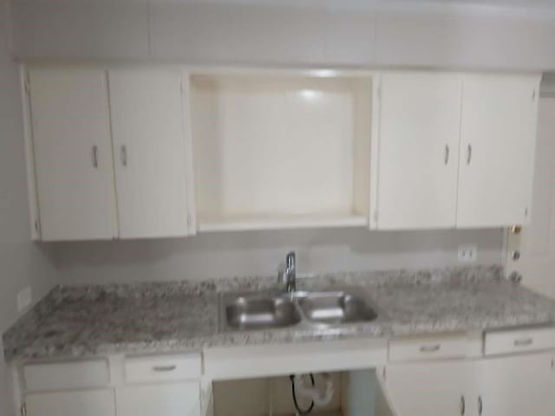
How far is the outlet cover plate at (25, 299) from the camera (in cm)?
177.6
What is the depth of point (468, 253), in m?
2.459
